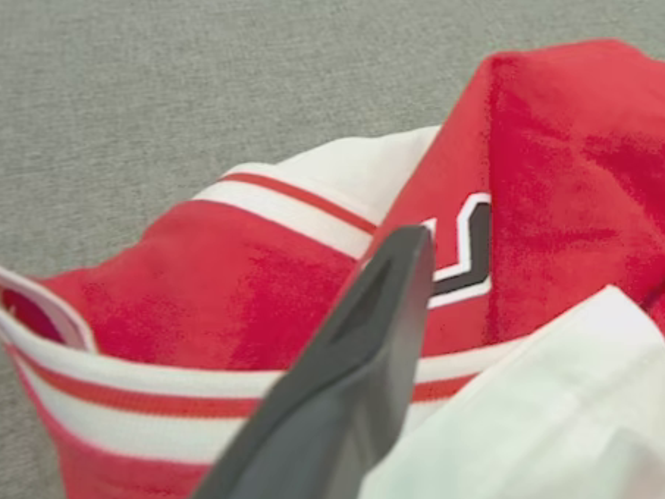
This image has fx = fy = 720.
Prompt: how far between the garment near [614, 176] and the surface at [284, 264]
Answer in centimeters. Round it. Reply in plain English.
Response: Measured in 3D, the distance from the garment near [614, 176] to the surface at [284, 264] is 8 centimeters.

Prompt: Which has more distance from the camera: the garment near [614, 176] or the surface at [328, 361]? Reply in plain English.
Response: Between the surface at [328, 361] and the garment near [614, 176], the more distant from the lens is the garment near [614, 176].

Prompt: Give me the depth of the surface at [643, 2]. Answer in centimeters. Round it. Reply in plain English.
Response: Along the camera's viewing axis, the surface at [643, 2] is 31 centimeters out.

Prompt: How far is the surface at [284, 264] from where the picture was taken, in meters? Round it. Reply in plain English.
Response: From the lens, the surface at [284, 264] is about 0.18 meters away.

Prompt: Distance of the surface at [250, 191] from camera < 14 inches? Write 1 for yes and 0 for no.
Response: 1

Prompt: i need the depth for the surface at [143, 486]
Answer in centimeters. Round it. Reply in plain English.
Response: The surface at [143, 486] is at a depth of 14 centimeters.

